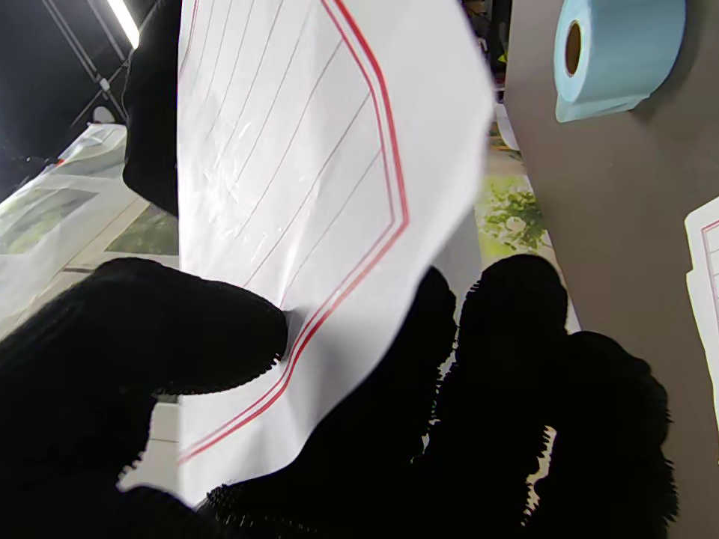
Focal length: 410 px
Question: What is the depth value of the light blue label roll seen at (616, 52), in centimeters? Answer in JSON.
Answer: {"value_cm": 32.8}

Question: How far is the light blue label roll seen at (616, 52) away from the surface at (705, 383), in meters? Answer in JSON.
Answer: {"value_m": 0.252}

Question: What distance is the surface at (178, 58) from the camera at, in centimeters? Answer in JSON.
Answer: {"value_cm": 17.7}

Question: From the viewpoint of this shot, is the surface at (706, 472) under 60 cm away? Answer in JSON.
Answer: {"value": true}

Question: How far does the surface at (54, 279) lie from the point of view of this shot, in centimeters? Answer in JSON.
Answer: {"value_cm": 69.0}

